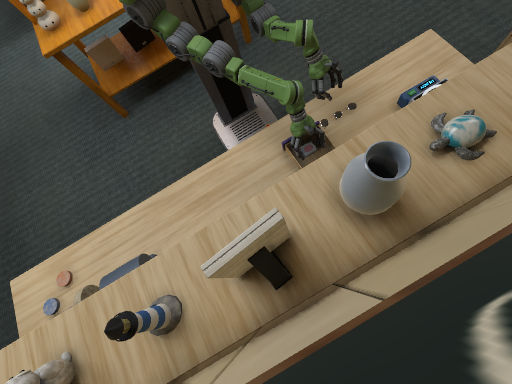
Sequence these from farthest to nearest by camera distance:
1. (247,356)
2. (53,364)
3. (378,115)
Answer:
(378,115) > (53,364) > (247,356)

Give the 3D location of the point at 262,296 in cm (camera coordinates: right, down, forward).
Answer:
(1.2, 19.4, 48.8)

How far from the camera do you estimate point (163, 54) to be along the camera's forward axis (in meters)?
2.321

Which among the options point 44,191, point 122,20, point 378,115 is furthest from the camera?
point 122,20

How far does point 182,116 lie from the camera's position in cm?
241.7

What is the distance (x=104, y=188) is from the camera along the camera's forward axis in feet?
7.652

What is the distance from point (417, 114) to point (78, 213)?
2.602 m

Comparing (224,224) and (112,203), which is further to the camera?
(112,203)

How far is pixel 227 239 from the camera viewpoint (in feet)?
1.748

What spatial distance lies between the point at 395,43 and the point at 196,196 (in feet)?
7.303

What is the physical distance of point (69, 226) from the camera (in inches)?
89.71

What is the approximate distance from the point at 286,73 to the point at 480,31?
1583mm

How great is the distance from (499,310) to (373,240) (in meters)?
0.479

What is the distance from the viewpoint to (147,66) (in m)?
2.312

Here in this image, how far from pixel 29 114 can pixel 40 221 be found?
4.131 ft

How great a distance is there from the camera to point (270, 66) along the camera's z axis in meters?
2.409

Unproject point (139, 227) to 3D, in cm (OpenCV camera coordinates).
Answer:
(-51.1, 15.6, 115.5)

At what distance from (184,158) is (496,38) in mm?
2703

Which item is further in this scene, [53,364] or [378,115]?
[378,115]

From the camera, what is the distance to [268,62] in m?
2.426

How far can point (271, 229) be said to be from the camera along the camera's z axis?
1.173 feet

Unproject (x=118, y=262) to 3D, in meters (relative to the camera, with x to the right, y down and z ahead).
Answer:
(-0.586, 0.301, 1.123)

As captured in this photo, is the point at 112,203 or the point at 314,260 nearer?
the point at 314,260
